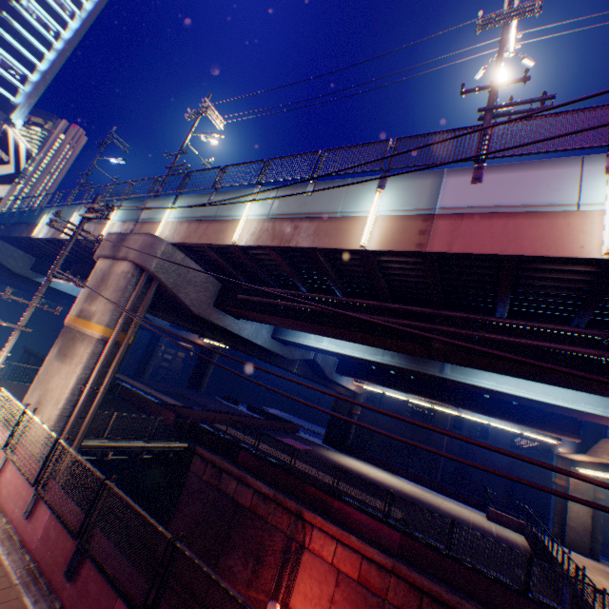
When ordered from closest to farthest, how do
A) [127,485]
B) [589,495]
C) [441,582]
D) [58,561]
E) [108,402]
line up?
[58,561]
[441,582]
[127,485]
[108,402]
[589,495]

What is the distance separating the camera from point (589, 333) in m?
7.97

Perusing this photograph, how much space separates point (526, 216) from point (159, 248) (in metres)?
12.6

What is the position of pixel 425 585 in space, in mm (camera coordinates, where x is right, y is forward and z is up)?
(4517, 11336, -10468)

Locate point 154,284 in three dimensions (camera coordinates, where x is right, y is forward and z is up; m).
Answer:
(-6.45, 13.11, 0.84)

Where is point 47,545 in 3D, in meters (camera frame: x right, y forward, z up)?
(-5.59, 6.62, -5.24)

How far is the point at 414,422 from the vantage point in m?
2.51

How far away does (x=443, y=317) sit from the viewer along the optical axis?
10148 millimetres

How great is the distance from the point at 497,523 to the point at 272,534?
21.2m

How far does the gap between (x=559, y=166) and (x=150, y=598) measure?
1195 centimetres

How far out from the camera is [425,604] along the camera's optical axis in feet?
36.9

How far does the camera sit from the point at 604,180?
6.35 meters

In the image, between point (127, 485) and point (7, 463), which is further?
point (127, 485)

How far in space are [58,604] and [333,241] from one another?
996cm

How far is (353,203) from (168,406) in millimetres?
20914

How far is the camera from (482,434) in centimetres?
4056

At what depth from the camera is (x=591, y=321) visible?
8312 millimetres

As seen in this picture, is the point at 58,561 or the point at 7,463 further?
the point at 7,463

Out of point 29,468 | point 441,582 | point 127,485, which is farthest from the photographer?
point 127,485

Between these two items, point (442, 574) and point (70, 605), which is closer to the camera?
point (70, 605)

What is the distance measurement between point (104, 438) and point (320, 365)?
52.6 ft

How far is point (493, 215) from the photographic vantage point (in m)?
7.18

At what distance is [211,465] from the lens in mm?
17641
